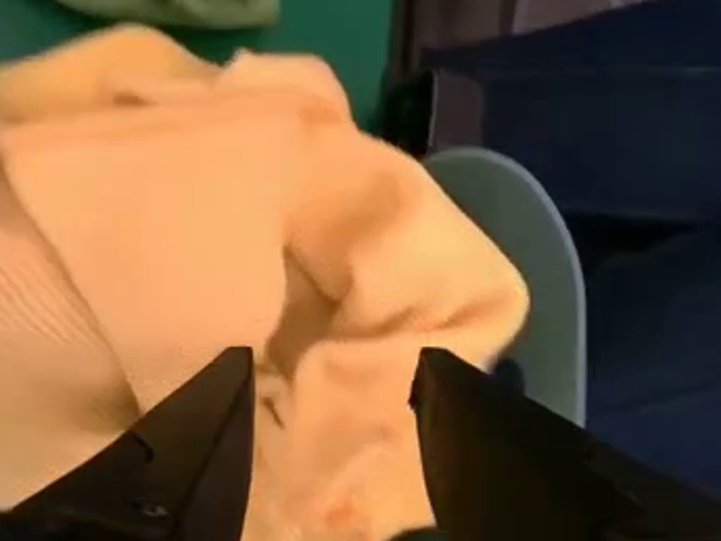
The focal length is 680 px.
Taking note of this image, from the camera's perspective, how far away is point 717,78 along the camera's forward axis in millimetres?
559

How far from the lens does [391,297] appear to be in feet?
0.554

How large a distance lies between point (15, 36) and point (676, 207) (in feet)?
1.693

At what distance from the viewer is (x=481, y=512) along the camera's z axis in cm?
8.1

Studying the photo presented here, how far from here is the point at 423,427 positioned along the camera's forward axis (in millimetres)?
100

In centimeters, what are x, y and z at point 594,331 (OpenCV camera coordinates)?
(17.1, 4.5, 53.6)

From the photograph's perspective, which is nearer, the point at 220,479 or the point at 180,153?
the point at 220,479

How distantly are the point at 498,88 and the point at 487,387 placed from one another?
511 millimetres

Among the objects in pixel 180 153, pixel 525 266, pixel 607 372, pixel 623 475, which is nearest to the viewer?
pixel 623 475

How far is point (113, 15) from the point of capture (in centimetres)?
28.8

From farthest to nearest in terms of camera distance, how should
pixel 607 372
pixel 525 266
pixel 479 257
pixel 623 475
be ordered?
pixel 607 372
pixel 525 266
pixel 479 257
pixel 623 475

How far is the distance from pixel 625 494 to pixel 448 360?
38 millimetres

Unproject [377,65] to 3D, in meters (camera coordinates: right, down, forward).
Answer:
(0.007, -0.103, 0.343)

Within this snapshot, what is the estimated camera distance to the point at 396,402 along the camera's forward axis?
6.72 inches

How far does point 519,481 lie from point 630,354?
49.2 cm

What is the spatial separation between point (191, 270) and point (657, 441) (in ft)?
1.601

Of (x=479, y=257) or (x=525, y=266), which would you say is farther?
(x=525, y=266)

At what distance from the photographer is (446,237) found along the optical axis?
17.3 cm

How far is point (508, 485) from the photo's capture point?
0.241 ft

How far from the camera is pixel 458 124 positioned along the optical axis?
11.75 inches

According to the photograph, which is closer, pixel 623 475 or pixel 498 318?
pixel 623 475

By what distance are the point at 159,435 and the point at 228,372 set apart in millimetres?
21

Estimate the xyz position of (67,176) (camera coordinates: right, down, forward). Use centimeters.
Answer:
(-5.8, -1.9, 12.8)
